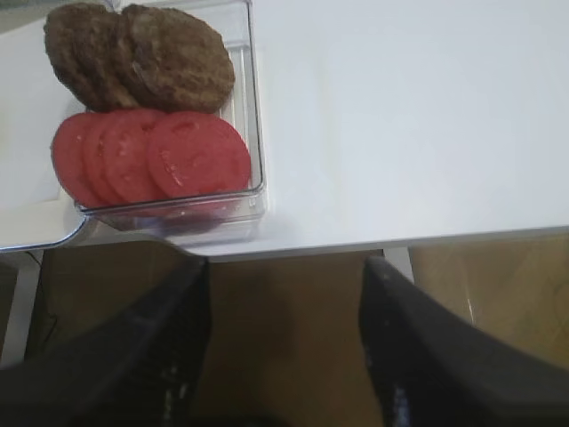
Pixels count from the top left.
* **the point at (123, 35) observed depth (metres):** 0.329
* **the point at (340, 182) observed depth (metres):** 0.344
* **the point at (58, 83) observed depth (metres):** 0.411
* **the point at (548, 91) observed depth (metres):** 0.362
* **the point at (407, 336) observed depth (metres):** 0.082
* **the point at (88, 56) observed depth (metres):** 0.316
* **Euclidean the point at (407, 336)–the point at (159, 97) (metres):** 0.296
